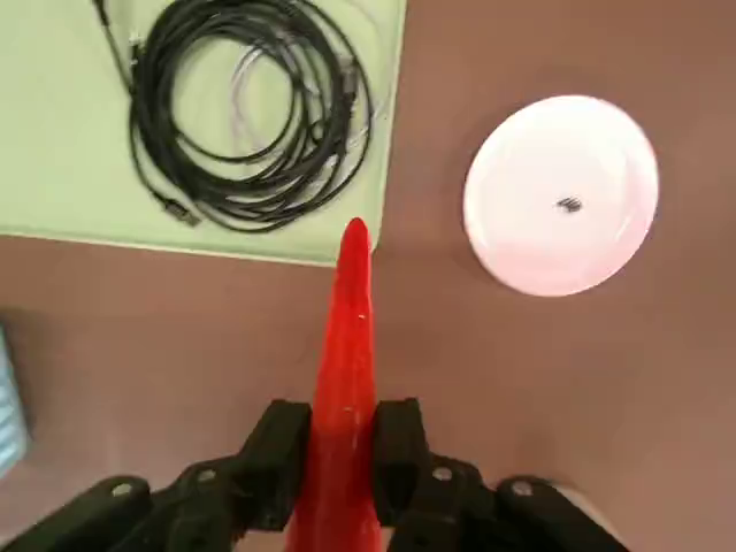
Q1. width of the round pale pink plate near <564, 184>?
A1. 18.5 cm

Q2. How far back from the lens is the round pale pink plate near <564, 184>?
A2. 42.0 cm

